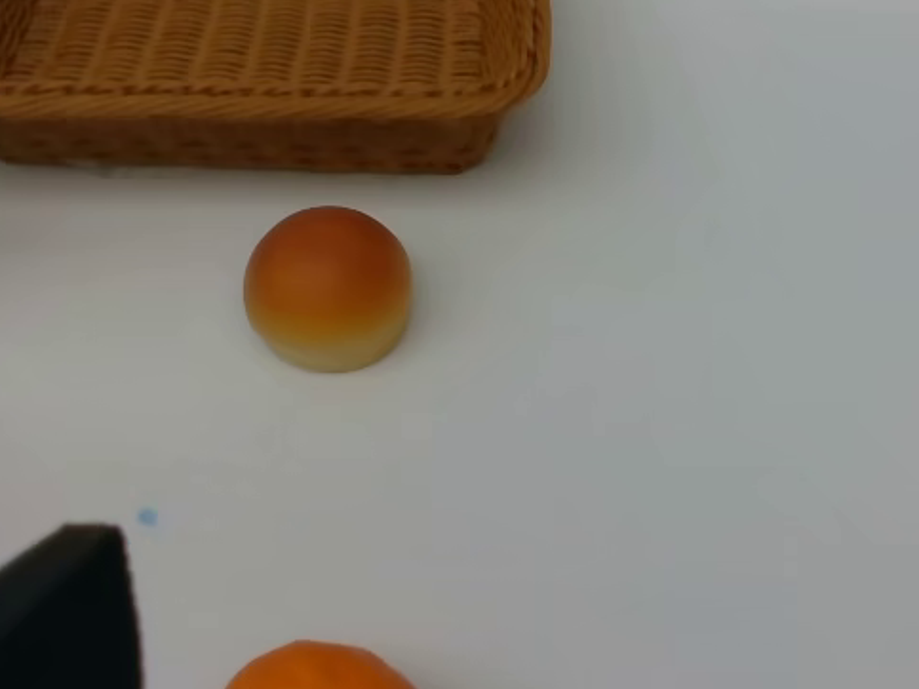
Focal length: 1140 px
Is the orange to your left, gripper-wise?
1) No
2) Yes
2
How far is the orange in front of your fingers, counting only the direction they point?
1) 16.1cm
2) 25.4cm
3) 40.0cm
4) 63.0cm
1
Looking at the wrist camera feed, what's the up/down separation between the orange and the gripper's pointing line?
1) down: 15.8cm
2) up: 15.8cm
1
